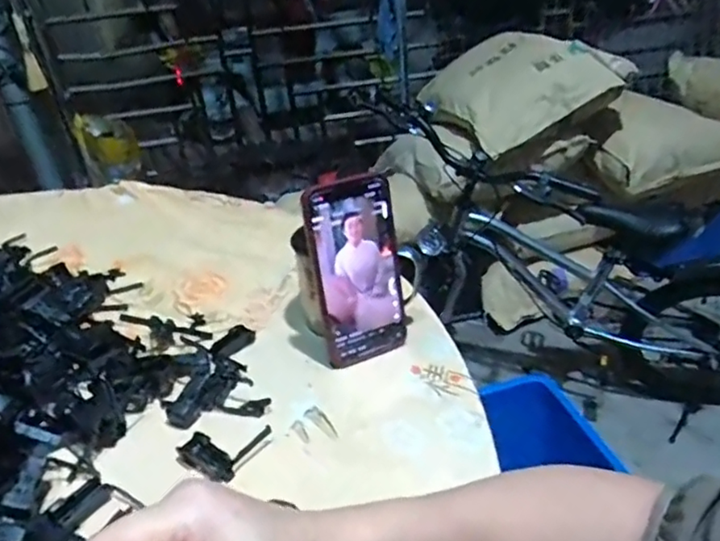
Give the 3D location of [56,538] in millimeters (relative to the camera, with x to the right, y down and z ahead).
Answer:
(-185, 162, 355)

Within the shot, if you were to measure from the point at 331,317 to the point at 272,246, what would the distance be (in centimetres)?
24.1

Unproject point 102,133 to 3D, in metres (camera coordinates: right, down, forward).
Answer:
(-1.086, -0.577, 2.469)

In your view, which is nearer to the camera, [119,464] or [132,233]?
[119,464]

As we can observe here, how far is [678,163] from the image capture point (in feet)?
6.612

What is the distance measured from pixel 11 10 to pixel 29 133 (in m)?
0.482

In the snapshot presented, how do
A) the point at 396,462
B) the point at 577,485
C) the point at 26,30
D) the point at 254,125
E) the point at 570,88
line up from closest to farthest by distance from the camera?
the point at 577,485 → the point at 396,462 → the point at 570,88 → the point at 26,30 → the point at 254,125

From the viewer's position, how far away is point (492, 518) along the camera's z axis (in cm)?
29.9

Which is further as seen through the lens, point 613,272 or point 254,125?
point 254,125

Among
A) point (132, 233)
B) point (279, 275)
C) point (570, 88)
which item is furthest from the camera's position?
point (570, 88)

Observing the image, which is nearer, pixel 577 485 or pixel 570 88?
pixel 577 485

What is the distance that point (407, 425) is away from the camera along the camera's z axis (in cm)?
45.6

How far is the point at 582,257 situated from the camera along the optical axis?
197.6cm

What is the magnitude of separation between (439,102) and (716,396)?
46.56 inches

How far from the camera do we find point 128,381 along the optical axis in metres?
0.483

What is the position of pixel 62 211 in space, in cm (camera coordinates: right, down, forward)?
(-45.3, -8.9, 89.0)

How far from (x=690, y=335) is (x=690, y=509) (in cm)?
137.1

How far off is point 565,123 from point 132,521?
1746mm

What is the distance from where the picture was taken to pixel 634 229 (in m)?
1.297

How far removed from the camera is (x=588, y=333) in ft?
4.980

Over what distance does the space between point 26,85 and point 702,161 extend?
8.458ft

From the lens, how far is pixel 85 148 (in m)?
2.488

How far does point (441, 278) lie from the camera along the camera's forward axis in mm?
1540
